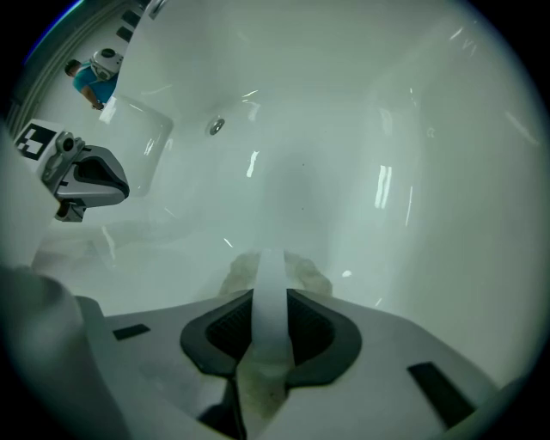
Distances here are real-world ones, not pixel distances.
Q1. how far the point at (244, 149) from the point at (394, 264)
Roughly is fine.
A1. 420 millimetres

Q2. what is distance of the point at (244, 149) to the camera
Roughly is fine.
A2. 313 millimetres

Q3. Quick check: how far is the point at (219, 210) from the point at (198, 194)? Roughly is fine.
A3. 118 millimetres

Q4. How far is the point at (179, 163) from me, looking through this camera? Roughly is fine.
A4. 438 millimetres

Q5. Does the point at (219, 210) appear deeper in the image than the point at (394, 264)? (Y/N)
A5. Y

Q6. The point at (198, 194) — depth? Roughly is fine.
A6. 363 millimetres

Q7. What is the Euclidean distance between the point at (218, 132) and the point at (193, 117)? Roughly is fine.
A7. 257 millimetres

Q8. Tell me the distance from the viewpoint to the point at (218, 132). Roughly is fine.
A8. 367 millimetres

